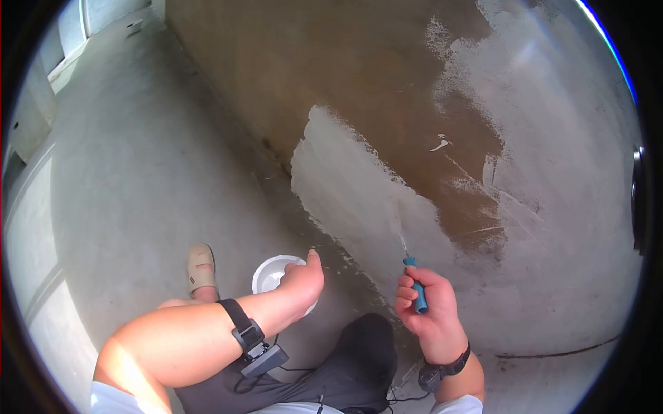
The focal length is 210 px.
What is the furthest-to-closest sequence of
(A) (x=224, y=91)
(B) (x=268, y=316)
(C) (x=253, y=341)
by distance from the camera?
1. (A) (x=224, y=91)
2. (B) (x=268, y=316)
3. (C) (x=253, y=341)

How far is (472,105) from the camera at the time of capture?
0.802 feet

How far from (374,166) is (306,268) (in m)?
0.278

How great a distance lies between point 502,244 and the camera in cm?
31.4

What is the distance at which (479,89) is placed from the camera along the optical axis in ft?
0.726

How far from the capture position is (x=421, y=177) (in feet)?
1.322

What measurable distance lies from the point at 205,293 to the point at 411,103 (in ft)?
2.533

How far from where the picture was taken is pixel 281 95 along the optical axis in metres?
0.557

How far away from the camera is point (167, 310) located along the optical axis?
0.197 m

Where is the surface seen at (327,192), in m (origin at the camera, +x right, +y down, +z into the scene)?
(0.001, -0.030, 0.689)

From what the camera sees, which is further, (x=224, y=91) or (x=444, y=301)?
(x=224, y=91)

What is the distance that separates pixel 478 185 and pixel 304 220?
2.158 feet

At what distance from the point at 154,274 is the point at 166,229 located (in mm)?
183

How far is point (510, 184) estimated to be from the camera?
0.256 m

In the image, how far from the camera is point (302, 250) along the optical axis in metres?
0.813

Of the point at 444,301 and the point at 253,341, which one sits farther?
the point at 444,301

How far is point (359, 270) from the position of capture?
2.748 feet

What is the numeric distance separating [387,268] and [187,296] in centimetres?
71.3

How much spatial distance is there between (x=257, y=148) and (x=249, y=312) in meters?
0.731

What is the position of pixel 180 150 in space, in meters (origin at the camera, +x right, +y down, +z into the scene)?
(-0.636, -0.223, 0.744)

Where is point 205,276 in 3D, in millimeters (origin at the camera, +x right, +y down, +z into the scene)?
(-407, 251, 593)

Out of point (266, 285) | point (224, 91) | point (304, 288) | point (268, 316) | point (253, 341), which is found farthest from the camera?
point (224, 91)
